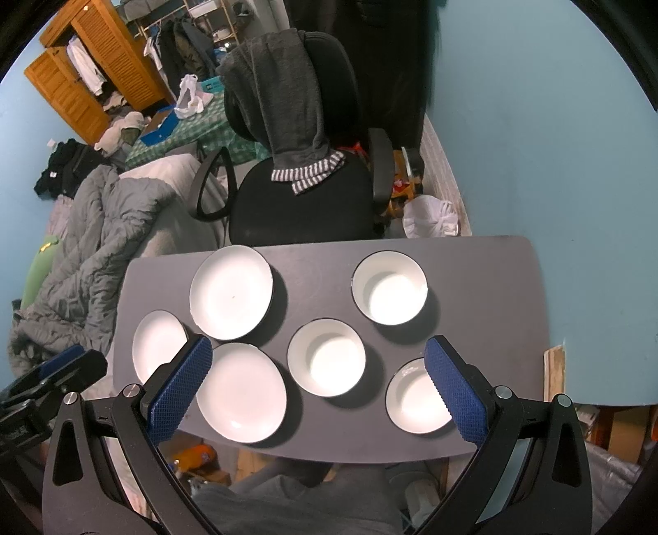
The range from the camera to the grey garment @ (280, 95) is 63.1 centimeters.
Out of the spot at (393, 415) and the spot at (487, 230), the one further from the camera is the spot at (487, 230).
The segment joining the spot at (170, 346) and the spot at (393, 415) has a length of 41.2 centimeters.
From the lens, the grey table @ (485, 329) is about 33.9 centimeters away.
